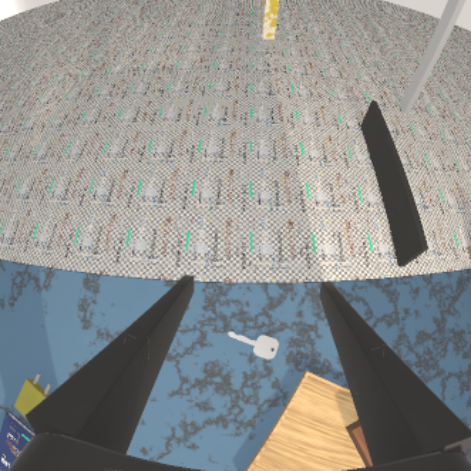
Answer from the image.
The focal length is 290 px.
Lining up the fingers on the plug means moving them 25.9 centimeters left and 17.6 centimeters down.
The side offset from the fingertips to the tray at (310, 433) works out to 5.3 centimeters right.
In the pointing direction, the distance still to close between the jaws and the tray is 5.0 centimeters.
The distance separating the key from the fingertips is 16.5 centimeters.
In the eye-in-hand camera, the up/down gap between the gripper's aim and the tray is 20.3 centimeters down.
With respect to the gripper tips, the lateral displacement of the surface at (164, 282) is 11.0 centimeters left.
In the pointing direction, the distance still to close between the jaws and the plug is 2.0 centimeters.
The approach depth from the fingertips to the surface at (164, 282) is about 14.8 centimeters.
